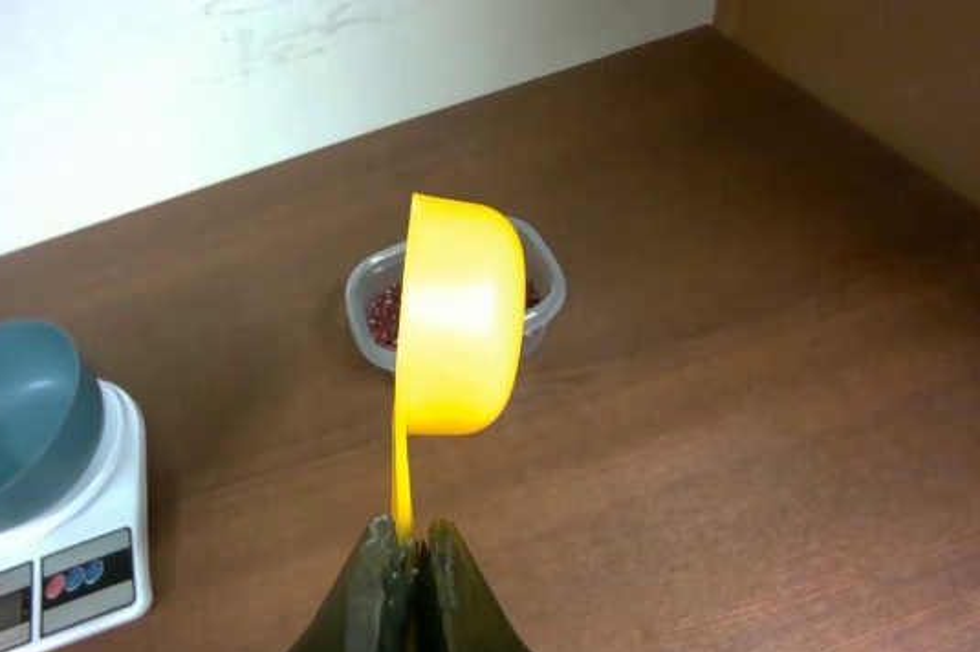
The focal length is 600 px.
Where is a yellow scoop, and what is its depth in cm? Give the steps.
Location: (464, 290)
Endpoints: (396, 366), (513, 377)
Span in pixels = √((513 - 396)² + (377 - 366)²) = 118 px
Physical span ≈ 2.6 cm
Distance from the camera = focal length · physical span / span in pixels = 600 · 2.6 / 118 = 13.2 cm
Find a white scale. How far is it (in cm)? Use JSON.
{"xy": [44, 583], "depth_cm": 41.9}
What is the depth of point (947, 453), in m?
0.39
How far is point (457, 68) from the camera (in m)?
0.70
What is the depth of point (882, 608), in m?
0.34
